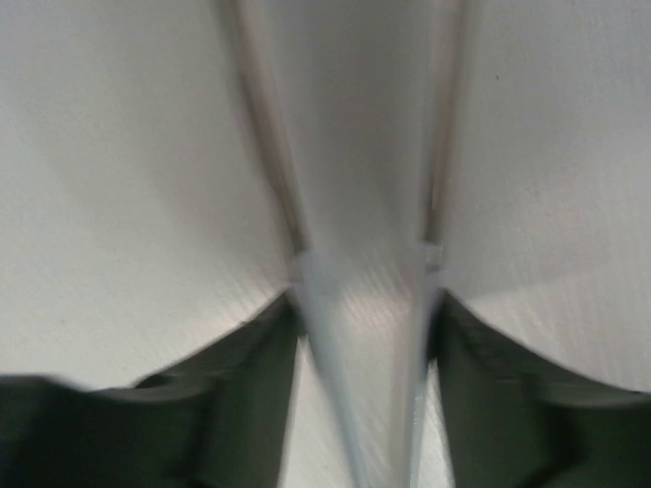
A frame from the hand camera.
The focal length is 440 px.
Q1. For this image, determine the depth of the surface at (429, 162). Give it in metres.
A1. Looks like 0.128 metres.

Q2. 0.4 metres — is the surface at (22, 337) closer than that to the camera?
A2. yep

